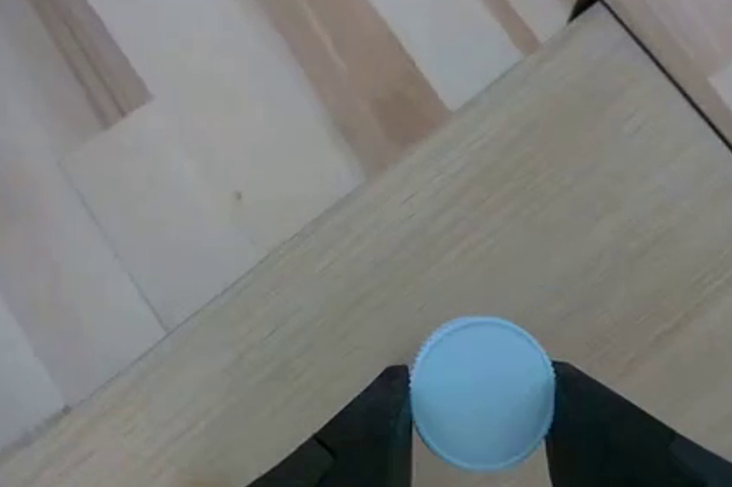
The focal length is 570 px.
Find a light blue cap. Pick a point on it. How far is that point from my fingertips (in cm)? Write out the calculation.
Where the fingertips would meet: pixel (472, 393), depth: about 11.0 cm
Light blue cap: pixel (480, 390), depth: about 9.9 cm
Ahead = object depth - fingertip depth = 9.9 - 11.0 = -1.1 cm
Right of the fingertips: about 0.0 cm
Down from the fingertips: about -0.2 cm
Total distance = sqrt(ahead^2 + right^2 + down^2) = sqrt((-1.1)^2 + 0.0^2 + (-0.2)^2) = 1.1 cm
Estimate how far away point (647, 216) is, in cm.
15.8
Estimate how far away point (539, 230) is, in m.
0.159
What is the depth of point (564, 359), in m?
0.155
